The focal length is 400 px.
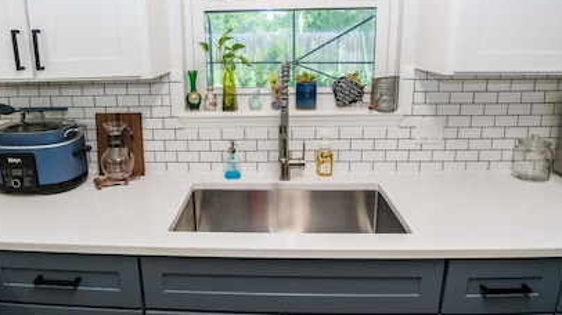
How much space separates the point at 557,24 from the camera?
57.7 inches

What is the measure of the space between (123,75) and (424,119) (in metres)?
1.29

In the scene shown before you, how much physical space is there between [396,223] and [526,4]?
880 millimetres

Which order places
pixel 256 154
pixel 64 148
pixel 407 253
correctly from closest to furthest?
pixel 407 253
pixel 64 148
pixel 256 154

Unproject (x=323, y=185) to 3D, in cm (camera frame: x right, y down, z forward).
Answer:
(17, 12, 177)

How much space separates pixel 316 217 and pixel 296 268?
1.75 feet

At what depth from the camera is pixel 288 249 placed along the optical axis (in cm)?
125

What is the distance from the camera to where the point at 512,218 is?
1479 millimetres

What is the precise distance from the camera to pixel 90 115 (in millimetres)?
1781

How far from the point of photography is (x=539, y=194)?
1.69 m

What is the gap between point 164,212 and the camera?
1476mm

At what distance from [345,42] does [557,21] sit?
76 centimetres

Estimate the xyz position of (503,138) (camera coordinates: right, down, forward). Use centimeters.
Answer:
(98, -9, 190)

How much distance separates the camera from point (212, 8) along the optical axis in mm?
1758

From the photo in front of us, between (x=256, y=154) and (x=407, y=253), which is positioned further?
(x=256, y=154)

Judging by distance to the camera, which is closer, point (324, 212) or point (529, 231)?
point (529, 231)

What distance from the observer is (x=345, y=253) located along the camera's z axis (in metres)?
1.25

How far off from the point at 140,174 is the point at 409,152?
123 cm

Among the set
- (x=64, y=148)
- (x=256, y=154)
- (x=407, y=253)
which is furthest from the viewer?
(x=256, y=154)

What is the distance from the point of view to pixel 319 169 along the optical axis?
184 cm

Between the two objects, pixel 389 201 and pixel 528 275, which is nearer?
pixel 528 275

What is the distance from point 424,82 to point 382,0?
1.31ft

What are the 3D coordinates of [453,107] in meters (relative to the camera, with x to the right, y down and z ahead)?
(0.75, -0.23, 1.85)
